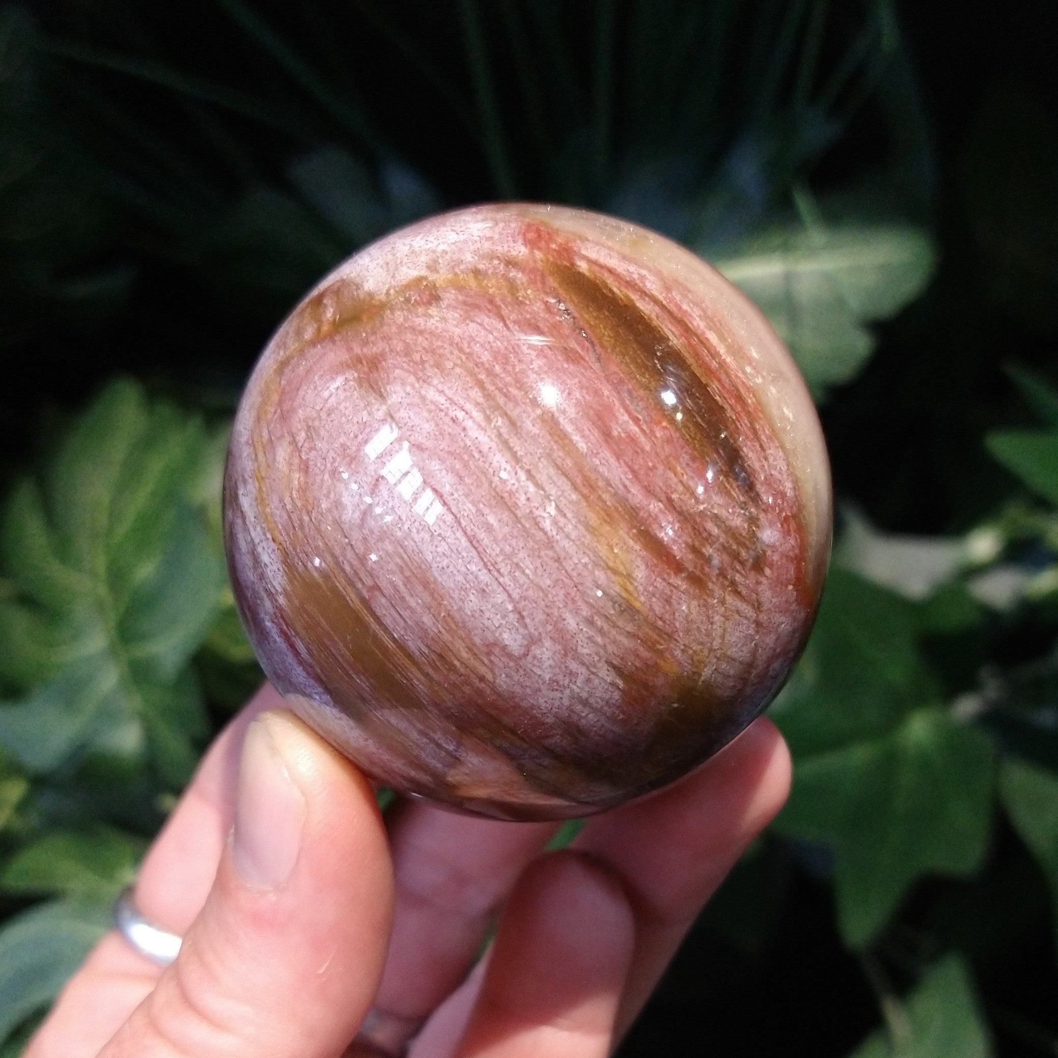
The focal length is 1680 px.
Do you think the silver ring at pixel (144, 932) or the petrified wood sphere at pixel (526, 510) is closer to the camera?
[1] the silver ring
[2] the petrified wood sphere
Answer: [2] the petrified wood sphere
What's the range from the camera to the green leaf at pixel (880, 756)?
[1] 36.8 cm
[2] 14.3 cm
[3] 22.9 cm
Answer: [3] 22.9 cm
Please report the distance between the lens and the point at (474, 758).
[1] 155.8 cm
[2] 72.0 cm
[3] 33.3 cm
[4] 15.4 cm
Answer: [4] 15.4 cm
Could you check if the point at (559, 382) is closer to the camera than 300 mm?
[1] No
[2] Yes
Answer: [2] Yes
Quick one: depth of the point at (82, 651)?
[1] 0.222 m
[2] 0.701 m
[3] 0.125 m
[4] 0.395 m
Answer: [1] 0.222 m
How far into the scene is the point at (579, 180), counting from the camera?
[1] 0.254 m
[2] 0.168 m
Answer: [1] 0.254 m
